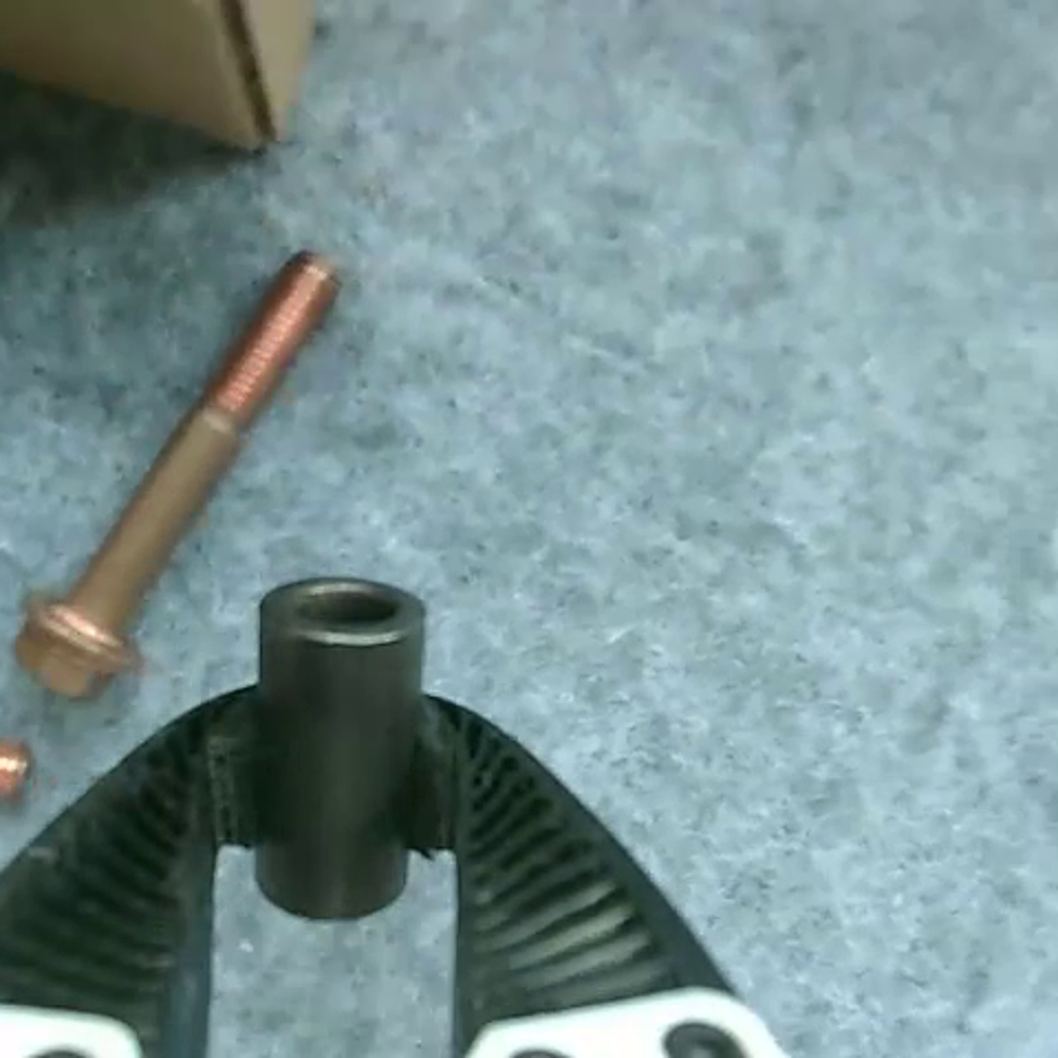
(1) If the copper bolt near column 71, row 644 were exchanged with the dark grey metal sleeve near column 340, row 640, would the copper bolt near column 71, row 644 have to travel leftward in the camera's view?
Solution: no
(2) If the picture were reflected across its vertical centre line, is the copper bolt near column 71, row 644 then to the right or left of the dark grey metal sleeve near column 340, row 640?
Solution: right
